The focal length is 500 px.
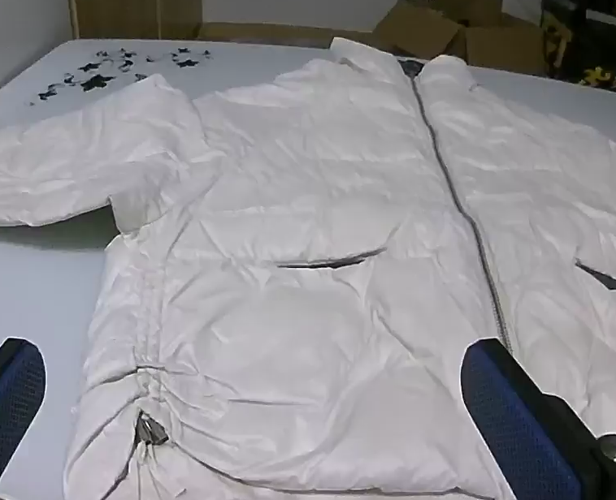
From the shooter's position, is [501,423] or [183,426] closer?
[501,423]

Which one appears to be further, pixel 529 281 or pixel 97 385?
pixel 529 281

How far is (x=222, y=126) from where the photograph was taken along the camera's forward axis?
0.55 meters

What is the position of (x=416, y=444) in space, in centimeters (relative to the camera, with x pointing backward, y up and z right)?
(-27.5, -11.5, 6.5)

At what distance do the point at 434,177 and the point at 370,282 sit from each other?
0.627 feet

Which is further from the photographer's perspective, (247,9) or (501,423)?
(247,9)

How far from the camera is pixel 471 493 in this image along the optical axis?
253 millimetres

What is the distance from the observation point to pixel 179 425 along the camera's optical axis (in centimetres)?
27.5

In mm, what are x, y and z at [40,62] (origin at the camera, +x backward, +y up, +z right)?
(-701, 306, -442)

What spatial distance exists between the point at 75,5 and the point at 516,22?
1.45 m

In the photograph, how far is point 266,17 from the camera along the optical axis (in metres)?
1.83

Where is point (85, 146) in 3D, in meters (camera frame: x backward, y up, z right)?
(-0.497, 0.110, -0.241)

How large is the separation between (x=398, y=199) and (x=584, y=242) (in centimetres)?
19.7

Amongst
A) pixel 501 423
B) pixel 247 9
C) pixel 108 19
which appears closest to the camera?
pixel 501 423

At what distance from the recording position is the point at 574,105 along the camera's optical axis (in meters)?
0.70

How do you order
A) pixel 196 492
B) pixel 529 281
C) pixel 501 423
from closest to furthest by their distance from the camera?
pixel 501 423 → pixel 196 492 → pixel 529 281

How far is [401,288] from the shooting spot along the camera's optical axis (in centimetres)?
36.8

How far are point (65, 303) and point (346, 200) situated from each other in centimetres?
25.2

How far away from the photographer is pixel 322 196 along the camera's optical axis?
1.489 feet

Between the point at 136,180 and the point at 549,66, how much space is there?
1.69 metres

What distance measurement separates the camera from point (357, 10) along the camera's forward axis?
70.06 inches

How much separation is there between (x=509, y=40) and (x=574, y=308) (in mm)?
1339

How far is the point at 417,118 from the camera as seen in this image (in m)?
0.62
